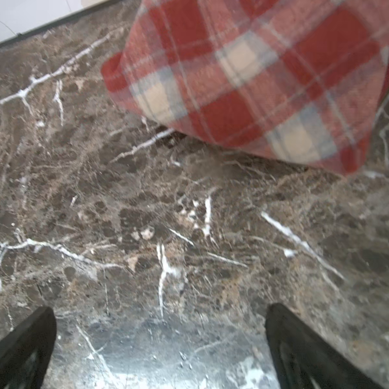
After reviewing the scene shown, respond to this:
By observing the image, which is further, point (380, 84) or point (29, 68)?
point (29, 68)

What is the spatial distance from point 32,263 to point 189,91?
278 millimetres

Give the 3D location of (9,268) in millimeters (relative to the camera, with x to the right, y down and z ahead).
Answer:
(-252, 94, 261)

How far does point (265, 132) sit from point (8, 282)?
1.162 feet

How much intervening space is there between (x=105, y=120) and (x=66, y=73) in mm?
106

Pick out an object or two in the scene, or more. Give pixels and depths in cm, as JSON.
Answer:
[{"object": "plaid skirt", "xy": [264, 80], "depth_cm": 20.6}]

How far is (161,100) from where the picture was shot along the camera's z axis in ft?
0.661

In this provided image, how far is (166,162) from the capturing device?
254 mm

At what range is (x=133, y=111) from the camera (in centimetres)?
21.2

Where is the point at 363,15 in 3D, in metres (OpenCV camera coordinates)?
(0.120, -0.122, 0.178)

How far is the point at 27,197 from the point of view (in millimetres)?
273

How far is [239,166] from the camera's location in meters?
0.243

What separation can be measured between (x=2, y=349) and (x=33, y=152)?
300mm

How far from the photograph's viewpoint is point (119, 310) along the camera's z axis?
23.5 centimetres

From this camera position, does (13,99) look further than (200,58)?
Yes

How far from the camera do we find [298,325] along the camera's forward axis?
3.31 inches

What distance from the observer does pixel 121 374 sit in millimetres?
225

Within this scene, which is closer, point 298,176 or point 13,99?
point 298,176
